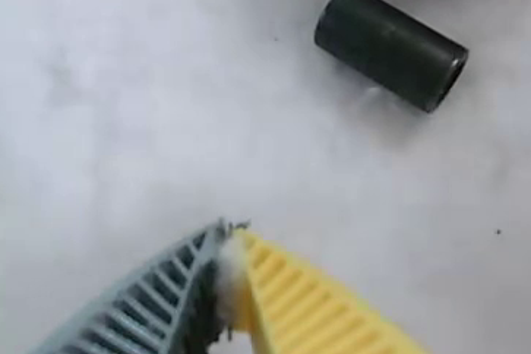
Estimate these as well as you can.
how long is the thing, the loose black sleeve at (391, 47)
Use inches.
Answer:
about 1.5 in
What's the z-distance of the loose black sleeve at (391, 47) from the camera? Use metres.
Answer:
about 0.164 m
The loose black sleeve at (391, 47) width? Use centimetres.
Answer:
about 1.9 cm
